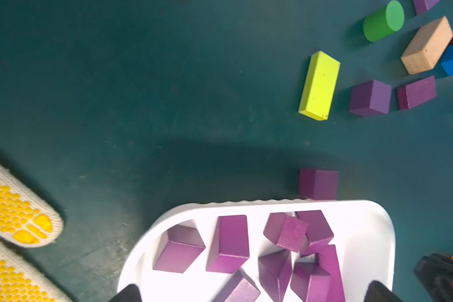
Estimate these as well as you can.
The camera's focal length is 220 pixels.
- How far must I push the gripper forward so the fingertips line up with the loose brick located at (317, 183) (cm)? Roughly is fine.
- 13 cm.
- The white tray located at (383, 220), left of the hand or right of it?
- Right.
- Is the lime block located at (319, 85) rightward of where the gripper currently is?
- Yes.
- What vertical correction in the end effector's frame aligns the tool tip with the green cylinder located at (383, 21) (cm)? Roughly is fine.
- Up: 10 cm.
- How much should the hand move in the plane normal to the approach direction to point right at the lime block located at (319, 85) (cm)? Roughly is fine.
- Right: 7 cm and up: 5 cm.
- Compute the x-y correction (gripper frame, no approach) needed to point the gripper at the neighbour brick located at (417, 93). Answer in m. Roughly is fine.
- Right: 0.22 m and up: 0.03 m.
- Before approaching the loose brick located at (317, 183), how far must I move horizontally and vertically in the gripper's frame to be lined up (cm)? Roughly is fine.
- Right: 7 cm and down: 4 cm.
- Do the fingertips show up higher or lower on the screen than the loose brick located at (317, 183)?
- Lower.
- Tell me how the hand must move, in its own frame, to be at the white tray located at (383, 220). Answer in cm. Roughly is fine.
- Right: 13 cm, down: 6 cm and forward: 11 cm.
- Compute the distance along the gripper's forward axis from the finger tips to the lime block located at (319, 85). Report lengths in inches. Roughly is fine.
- 7 in.
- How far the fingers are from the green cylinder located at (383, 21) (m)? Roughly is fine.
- 0.28 m.
